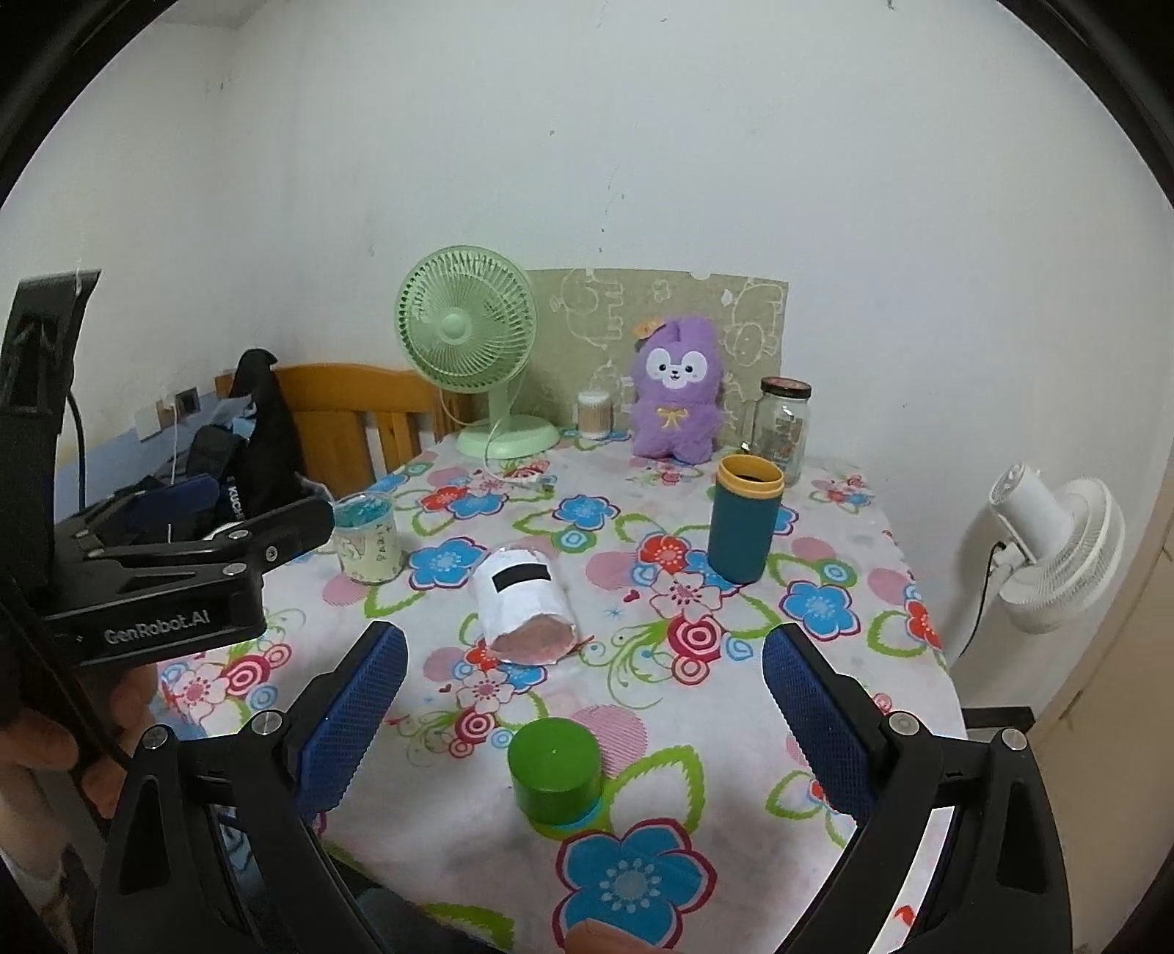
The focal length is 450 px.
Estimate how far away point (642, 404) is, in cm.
67.5
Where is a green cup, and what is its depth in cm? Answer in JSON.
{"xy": [556, 771], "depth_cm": 20.3}
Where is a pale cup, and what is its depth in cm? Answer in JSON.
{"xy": [365, 538], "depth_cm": 38.4}
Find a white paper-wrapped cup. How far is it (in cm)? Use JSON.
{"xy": [524, 602], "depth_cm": 30.2}
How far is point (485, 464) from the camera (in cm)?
66.3
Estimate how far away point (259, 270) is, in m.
0.875
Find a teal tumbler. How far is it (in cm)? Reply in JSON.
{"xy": [742, 518], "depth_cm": 37.8}
